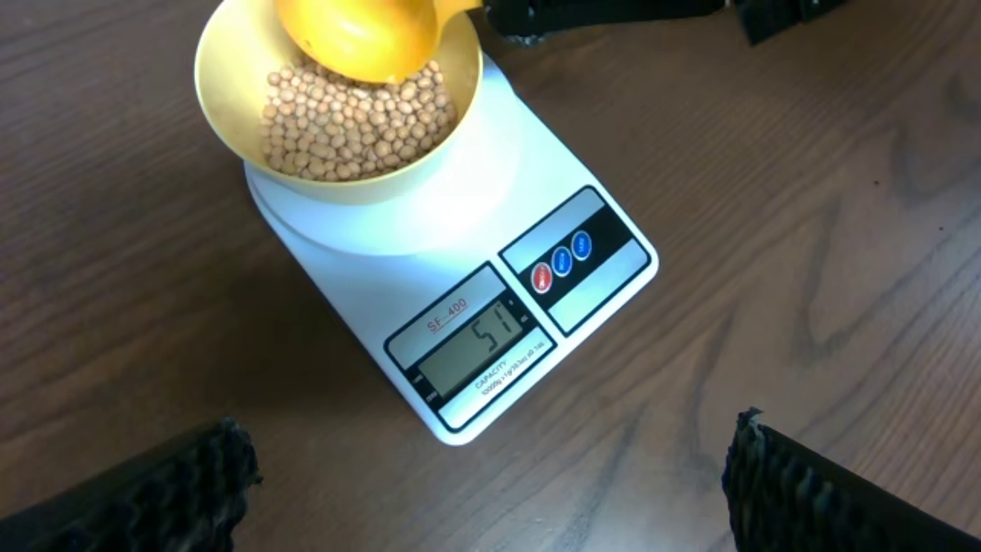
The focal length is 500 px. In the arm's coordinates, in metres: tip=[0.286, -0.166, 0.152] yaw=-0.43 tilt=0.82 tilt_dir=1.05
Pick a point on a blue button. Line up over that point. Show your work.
Blue button: pixel (560, 255)
Where the gripper would land: (461, 459)
Offset right in the picture ≈ 0.048 m
Offset up in the picture ≈ 0.102 m
Picture right, in the arm's axes = (cos(yaw), sin(yaw)) = (cos(-0.43), sin(-0.43)) = (0.909, -0.417)
Picture up, in the arm's axes = (-sin(yaw), cos(yaw)) = (0.417, 0.909)
Move = offset right · picture right + offset up · picture up = 0.048 · (0.909, -0.417) + 0.102 · (0.417, 0.909) = (0.086, 0.073) m
New position = tip + move = (0.286, -0.166) + (0.086, 0.073) = (0.372, -0.093) m
Distance to move = √(0.086² + 0.073²) = 0.113 m
Already lined up (within 0.02 m)? 0.113 ≥ 0.02, so no
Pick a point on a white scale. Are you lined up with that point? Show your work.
White scale: pixel (471, 273)
Where the gripper would land: (461, 459)
Offset right in the picture ≈ 0.001 m
Offset up in the picture ≈ 0.089 m
Picture right, in the arm's axes = (cos(yaw), sin(yaw)) = (cos(-0.43), sin(-0.43)) = (0.909, -0.417)
Picture up, in the arm's axes = (-sin(yaw), cos(yaw)) = (0.417, 0.909)
Move = offset right · picture right + offset up · picture up = 0.001 · (0.909, -0.417) + 0.089 · (0.417, 0.909) = (0.038, 0.080) m
New position = tip + move = (0.286, -0.166) + (0.038, 0.080) = (0.324, -0.086) m
Distance to move = √(0.038² + 0.080²) = 0.089 m
Lined up (within 0.02 m)? 0.089 ≥ 0.02, so no
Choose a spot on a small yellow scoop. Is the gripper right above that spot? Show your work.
Small yellow scoop: pixel (370, 39)
Where the gripper would land: (461, 459)
Offset right in the picture ≈ -0.048 m
Offset up in the picture ≈ 0.166 m
Picture right, in the arm's axes = (cos(yaw), sin(yaw)) = (cos(-0.43), sin(-0.43)) = (0.909, -0.417)
Picture up, in the arm's axes = (-sin(yaw), cos(yaw)) = (0.417, 0.909)
Move = offset right · picture right + offset up · picture up = -0.048 · (0.909, -0.417) + 0.166 · (0.417, 0.909) = (0.026, 0.171) m
New position = tip + move = (0.286, -0.166) + (0.026, 0.171) = (0.312, 0.005) m
Distance to move = √(0.026² + 0.171²) = 0.173 m
Lined up (within 0.02 m)? 0.173 ≥ 0.02, so no
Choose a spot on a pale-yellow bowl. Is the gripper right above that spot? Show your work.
Pale-yellow bowl: pixel (247, 46)
Where the gripper would land: (461, 459)
Offset right in the picture ≈ -0.103 m
Offset up in the picture ≈ 0.170 m
Picture right, in the arm's axes = (cos(yaw), sin(yaw)) = (cos(-0.43), sin(-0.43)) = (0.909, -0.417)
Picture up, in the arm's axes = (-sin(yaw), cos(yaw)) = (0.417, 0.909)
Move = offset right · picture right + offset up · picture up = -0.103 · (0.909, -0.417) + 0.170 · (0.417, 0.909) = (-0.023, 0.197) m
New position = tip + move = (0.286, -0.166) + (-0.023, 0.197) = (0.263, 0.031) m
Distance to move = √((-0.023)² + 0.197²) = 0.198 m
Lined up (within 0.02 m)? 0.198 ≥ 0.02, so no
